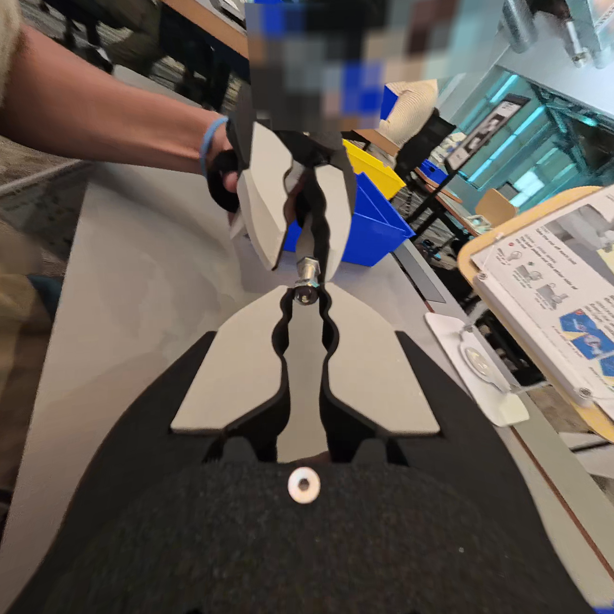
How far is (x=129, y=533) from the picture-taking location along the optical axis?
1.69 inches

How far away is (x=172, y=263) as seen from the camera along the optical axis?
0.280 meters

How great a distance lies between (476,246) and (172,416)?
519mm

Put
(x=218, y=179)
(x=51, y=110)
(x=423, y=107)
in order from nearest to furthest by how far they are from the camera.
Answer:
(x=218, y=179) < (x=51, y=110) < (x=423, y=107)

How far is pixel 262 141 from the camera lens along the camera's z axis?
15.5 centimetres

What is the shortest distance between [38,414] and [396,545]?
0.215m

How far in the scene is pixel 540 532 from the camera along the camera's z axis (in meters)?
0.047

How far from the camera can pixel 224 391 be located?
0.235 ft

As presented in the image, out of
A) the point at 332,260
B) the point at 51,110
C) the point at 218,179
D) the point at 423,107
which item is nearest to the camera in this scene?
the point at 332,260

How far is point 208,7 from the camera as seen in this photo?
523 millimetres

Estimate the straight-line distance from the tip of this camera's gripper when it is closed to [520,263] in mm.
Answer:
427

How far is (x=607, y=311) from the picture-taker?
13.38 inches

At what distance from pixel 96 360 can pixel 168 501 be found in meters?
0.194

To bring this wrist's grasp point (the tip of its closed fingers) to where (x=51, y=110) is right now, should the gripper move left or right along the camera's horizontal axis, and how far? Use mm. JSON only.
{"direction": "left", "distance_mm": 240}

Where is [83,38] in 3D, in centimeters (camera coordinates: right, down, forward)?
(-138.6, -166.6, 160.0)

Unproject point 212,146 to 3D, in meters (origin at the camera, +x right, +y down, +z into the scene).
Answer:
(-0.088, -0.149, 0.239)

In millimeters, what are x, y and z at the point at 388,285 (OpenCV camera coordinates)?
(168, -44, 528)

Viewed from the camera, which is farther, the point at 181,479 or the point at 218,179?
the point at 218,179

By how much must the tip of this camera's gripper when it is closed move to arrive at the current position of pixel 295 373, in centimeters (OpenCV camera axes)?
(-1.2, 8.0, 13.2)

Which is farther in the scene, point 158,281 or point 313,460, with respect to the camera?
point 158,281

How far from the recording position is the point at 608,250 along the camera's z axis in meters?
0.361

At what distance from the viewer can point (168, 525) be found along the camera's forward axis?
0.044 meters

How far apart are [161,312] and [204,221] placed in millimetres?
165

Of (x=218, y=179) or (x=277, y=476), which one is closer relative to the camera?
(x=277, y=476)

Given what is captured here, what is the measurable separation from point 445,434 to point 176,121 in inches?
13.09

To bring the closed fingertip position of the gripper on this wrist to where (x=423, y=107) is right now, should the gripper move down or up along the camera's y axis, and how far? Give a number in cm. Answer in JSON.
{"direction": "up", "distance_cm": 85.3}

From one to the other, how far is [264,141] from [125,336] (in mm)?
183
